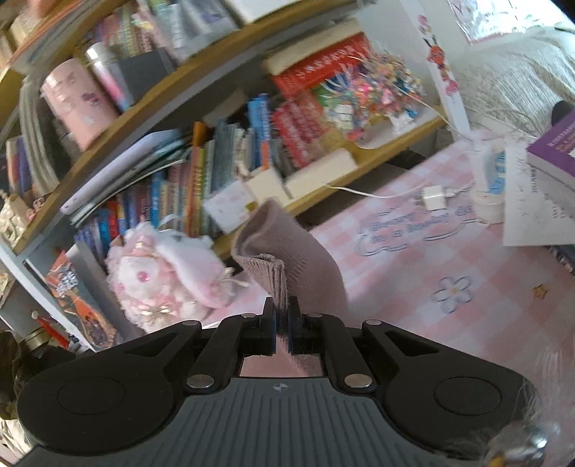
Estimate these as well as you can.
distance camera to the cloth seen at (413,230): 31.2 centimeters
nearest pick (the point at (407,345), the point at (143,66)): The point at (407,345)
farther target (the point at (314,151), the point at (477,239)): The point at (314,151)
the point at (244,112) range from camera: 47.1 centimeters
